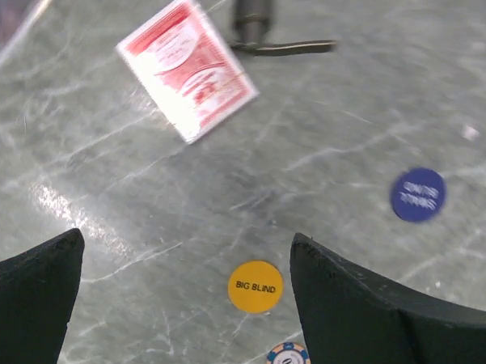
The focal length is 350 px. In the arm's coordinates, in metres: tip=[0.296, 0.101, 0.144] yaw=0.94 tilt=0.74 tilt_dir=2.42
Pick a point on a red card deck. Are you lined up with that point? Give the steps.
Red card deck: at (185, 70)
Where the gripper would land, going straight down: (179, 191)
Offset right in the image: about 0.004 m
Offset up in the image: about 0.093 m
Image right, in the arm's axes = (cos(yaw), sin(yaw)) = (cos(0.94), sin(0.94)) = (0.590, 0.808)
Image up, in the arm's axes = (-sin(yaw), cos(yaw)) = (-0.808, 0.590)
Move = offset right * image right + offset up * image up = 0.004 * (0.590, 0.808) + 0.093 * (-0.808, 0.590) = (-0.073, 0.058) m
New position = tip + move = (0.296, 0.101) + (-0.073, 0.058) = (0.223, 0.159) m
Distance to move = sqrt((-0.073)^2 + 0.058^2) = 0.093 m
Lined up (within 0.02 m)? 0.093 >= 0.02, so no
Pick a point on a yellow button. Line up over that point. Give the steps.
Yellow button: at (255, 286)
Where the gripper would land, going straight down: (179, 191)
Offset right in the image: about 0.066 m
Offset up in the image: about -0.083 m
Image right, in the arm's axes = (cos(yaw), sin(yaw)) = (cos(0.94), sin(0.94)) = (0.590, 0.808)
Image up, in the arm's axes = (-sin(yaw), cos(yaw)) = (-0.808, 0.590)
Move = offset right * image right + offset up * image up = 0.066 * (0.590, 0.808) + (-0.083) * (-0.808, 0.590) = (0.106, 0.004) m
New position = tip + move = (0.296, 0.101) + (0.106, 0.004) = (0.402, 0.105) m
Distance to move = sqrt(0.106^2 + 0.004^2) = 0.106 m
Lined up to begin with (within 0.02 m)? 0.106 >= 0.02, so no
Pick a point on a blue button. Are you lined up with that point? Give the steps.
Blue button: at (417, 194)
Where the gripper would land, going straight down: (179, 191)
Offset right in the image: about 0.203 m
Offset up in the image: about -0.002 m
Image right, in the arm's axes = (cos(yaw), sin(yaw)) = (cos(0.94), sin(0.94)) = (0.590, 0.808)
Image up, in the arm's axes = (-sin(yaw), cos(yaw)) = (-0.808, 0.590)
Move = offset right * image right + offset up * image up = 0.203 * (0.590, 0.808) + (-0.002) * (-0.808, 0.590) = (0.121, 0.163) m
New position = tip + move = (0.296, 0.101) + (0.121, 0.163) = (0.417, 0.264) m
Distance to move = sqrt(0.121^2 + 0.163^2) = 0.203 m
Lined up (within 0.02 m)? 0.203 >= 0.02, so no
